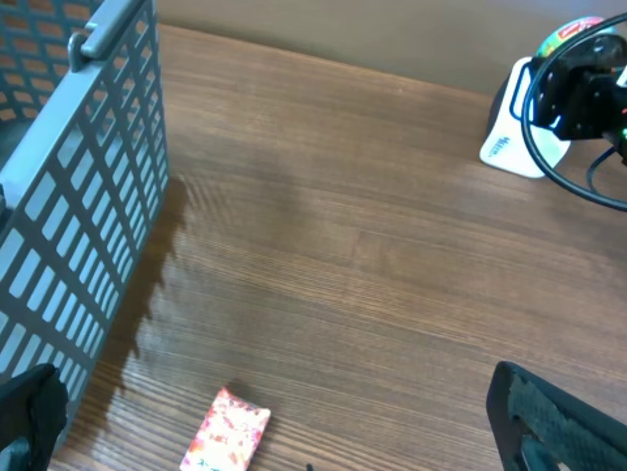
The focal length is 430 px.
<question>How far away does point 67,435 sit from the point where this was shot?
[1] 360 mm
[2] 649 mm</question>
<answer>[1]</answer>
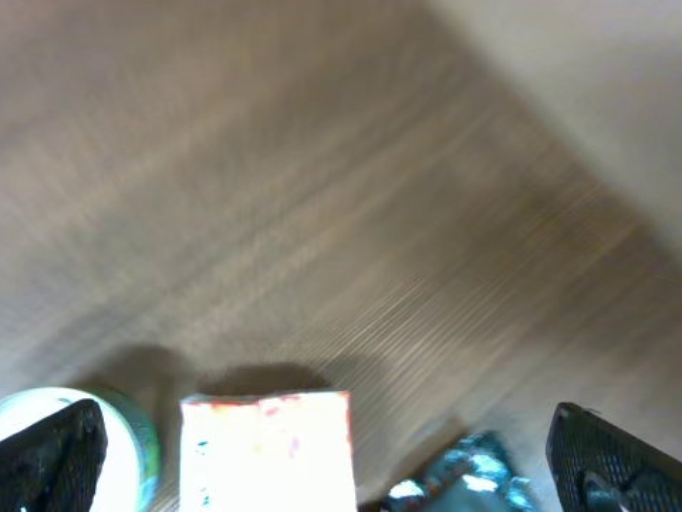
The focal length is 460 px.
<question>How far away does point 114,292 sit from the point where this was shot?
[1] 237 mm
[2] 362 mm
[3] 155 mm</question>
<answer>[1]</answer>
